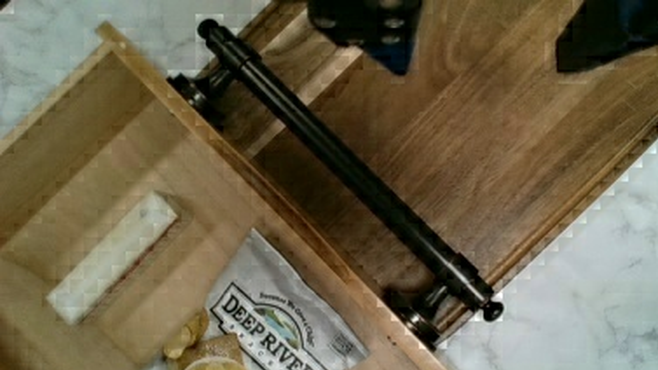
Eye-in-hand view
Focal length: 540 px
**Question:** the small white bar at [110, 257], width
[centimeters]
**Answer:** 2.8 cm

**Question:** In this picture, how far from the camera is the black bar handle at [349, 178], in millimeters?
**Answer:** 381 mm

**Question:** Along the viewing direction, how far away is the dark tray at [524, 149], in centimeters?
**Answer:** 44.4 cm

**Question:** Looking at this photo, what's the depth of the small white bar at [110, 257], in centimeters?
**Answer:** 40.2 cm

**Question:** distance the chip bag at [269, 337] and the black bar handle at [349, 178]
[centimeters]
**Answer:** 13.0 cm

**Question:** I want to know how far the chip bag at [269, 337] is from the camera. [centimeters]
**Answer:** 39.3 cm

